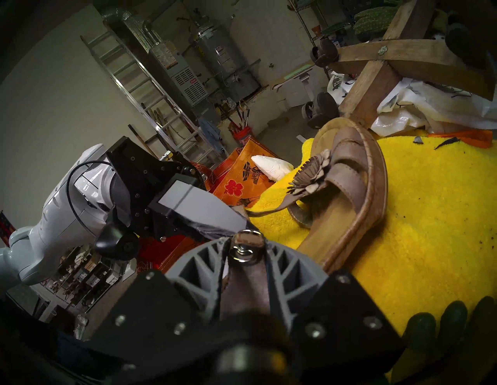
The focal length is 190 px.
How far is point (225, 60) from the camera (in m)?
3.157
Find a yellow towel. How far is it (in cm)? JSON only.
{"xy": [430, 215], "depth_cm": 12.9}
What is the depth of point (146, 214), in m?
0.169
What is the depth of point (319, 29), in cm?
185.3
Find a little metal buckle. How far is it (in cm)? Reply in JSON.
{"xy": [243, 254], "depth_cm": 10.7}
